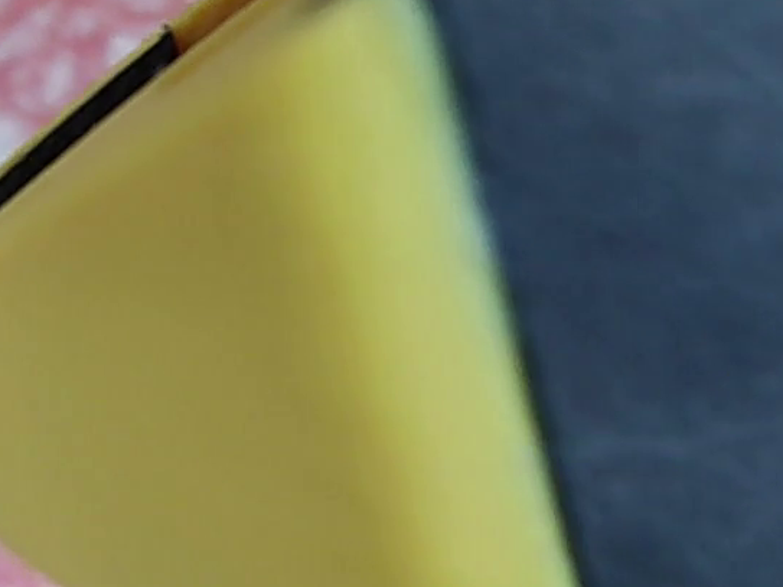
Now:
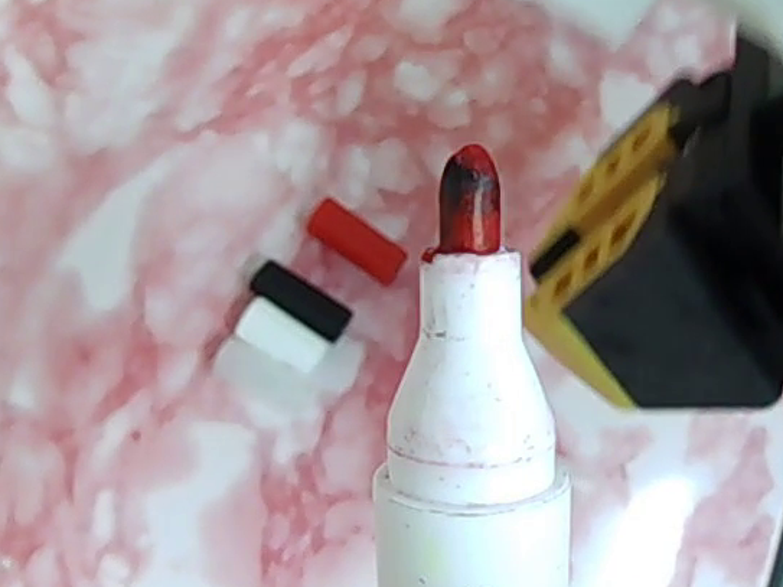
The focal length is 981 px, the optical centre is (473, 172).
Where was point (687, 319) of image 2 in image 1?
hidden
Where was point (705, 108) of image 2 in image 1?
moved
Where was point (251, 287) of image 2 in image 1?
out of view
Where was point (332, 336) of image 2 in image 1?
hidden
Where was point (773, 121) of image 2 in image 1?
moved
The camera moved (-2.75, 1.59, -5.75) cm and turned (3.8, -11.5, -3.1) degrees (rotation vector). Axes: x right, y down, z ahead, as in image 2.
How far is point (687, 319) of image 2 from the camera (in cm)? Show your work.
In image 1: hidden, so can't triangulate
Estimated depth ≈ 21.0 cm
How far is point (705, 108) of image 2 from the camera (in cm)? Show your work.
In image 1: it moved, so can't triangulate
Estimated depth ≈ 22.4 cm
